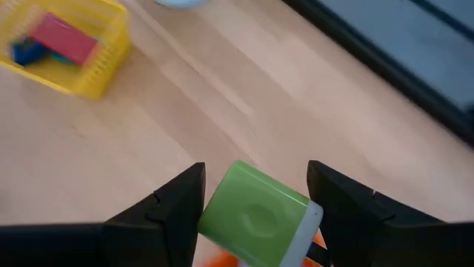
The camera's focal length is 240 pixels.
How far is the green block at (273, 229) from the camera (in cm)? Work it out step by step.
True span: about 3.6 cm
Opposite edges: (212, 195), (308, 249)
Span in the image = sqrt((308 - 212)^2 + (249 - 195)^2) = 110 px
Depth = focal length * true span / span in the image = 240 * 3.6 / 110 = 7.9 cm
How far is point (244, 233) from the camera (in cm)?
8.0
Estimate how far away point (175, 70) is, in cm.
30.7
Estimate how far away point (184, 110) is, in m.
0.293
